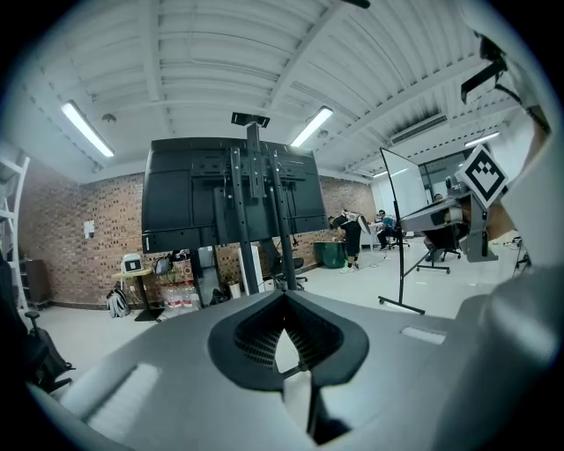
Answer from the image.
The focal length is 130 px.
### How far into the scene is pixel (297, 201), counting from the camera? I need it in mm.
870

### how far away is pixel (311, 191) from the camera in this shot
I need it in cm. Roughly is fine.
94

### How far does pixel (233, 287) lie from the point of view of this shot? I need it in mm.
1967

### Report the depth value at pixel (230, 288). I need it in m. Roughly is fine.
1.95

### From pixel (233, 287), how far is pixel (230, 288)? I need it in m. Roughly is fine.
0.06

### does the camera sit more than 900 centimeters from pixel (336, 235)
No.

